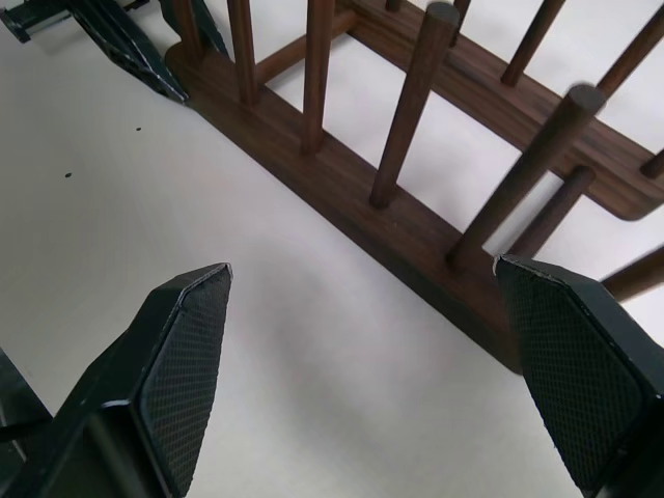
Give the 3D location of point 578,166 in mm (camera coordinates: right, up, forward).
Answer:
(124, 40, 199)

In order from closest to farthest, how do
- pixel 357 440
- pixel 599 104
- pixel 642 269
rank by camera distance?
pixel 599 104 → pixel 642 269 → pixel 357 440

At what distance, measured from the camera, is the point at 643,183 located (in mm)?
188

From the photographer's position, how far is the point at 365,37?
238 millimetres

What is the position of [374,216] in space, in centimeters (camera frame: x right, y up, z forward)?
(2.0, 1.3, 17.1)

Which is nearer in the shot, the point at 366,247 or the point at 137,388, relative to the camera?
the point at 137,388

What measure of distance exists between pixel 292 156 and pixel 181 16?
0.08 m

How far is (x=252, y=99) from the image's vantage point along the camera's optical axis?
0.627 ft

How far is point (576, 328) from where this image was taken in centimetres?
7.0

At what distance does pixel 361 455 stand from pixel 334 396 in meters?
0.02

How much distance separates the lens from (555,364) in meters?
0.08

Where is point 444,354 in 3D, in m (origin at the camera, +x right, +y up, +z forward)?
(0.047, -0.042, 0.161)

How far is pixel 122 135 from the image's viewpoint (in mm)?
202

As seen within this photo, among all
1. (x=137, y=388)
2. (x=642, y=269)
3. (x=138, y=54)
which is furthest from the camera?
(x=138, y=54)

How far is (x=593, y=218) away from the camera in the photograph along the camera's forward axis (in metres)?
0.20

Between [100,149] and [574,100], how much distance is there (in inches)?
7.77

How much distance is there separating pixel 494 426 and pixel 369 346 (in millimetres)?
54

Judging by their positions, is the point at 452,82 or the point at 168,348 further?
the point at 452,82

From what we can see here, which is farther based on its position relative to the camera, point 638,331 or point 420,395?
point 420,395

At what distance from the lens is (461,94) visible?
8.74 inches

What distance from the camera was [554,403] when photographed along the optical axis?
7.6 cm

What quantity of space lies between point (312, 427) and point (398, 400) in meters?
0.03

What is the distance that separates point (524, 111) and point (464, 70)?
3.9 cm
